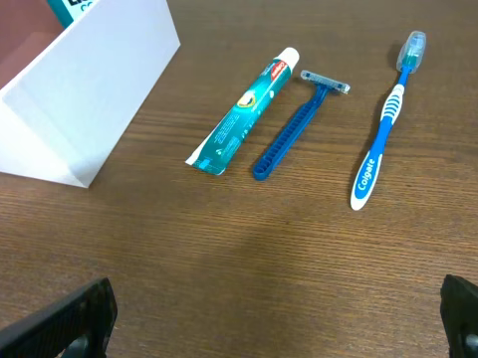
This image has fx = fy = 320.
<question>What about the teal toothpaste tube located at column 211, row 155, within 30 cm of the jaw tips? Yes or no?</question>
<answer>yes</answer>
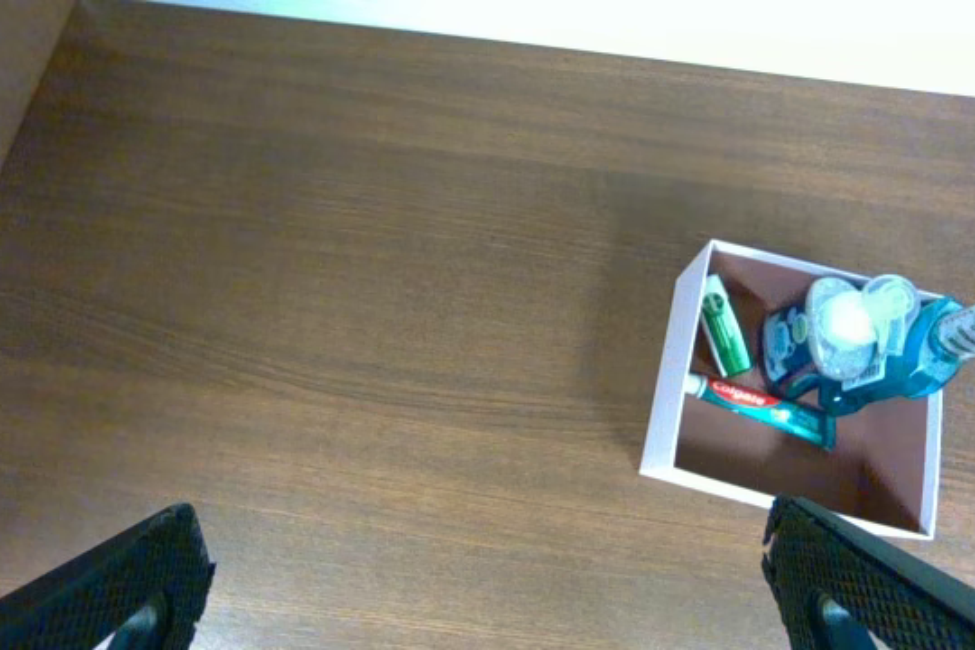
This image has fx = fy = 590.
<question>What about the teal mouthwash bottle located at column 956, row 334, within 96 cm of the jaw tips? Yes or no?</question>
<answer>yes</answer>
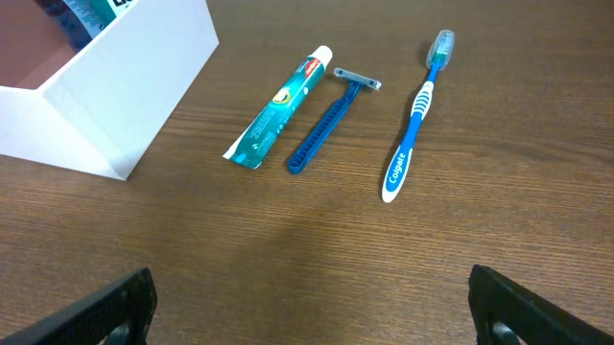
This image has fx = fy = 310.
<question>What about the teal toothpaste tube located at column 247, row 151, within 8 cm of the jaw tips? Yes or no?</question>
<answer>no</answer>
